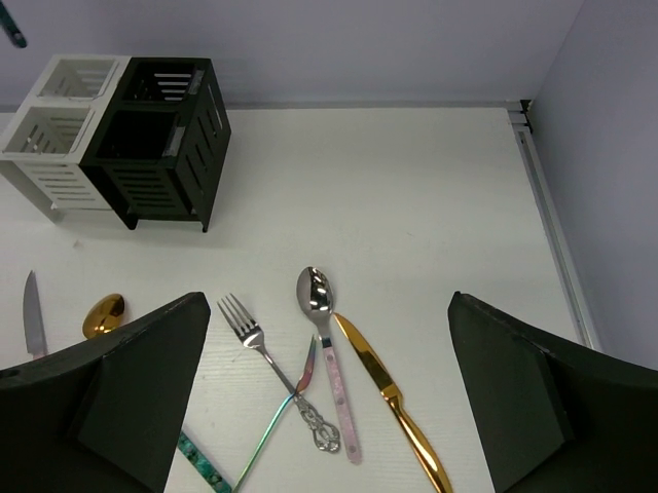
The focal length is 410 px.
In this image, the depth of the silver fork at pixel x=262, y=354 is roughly 45.1 centimeters.
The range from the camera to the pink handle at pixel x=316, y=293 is 46.2 centimeters.
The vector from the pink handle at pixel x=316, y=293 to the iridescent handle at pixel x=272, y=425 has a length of 14.6 centimeters.
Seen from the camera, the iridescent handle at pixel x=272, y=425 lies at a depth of 41.2 centimeters.
